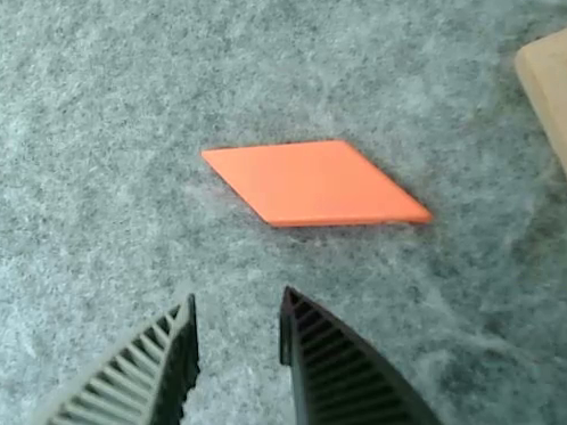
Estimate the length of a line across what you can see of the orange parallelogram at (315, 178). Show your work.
Actual size ≈ 2.5 cm
Endpoints: (314, 142), (318, 226)
Apparent size = sqrt((318 - 314)^2 + (226 - 142)^2) = 84 px
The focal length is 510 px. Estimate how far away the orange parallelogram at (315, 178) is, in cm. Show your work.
Depth = focal length * actual size / apparent size = 510 * 2.5 / 84 = 15.2 cm
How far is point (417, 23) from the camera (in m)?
0.156
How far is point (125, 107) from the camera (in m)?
0.185
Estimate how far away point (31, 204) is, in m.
0.191
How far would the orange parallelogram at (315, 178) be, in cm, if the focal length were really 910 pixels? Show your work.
Depth = focal length * actual size / apparent size = 910 * 2.5 / 84 = 27.1 cm
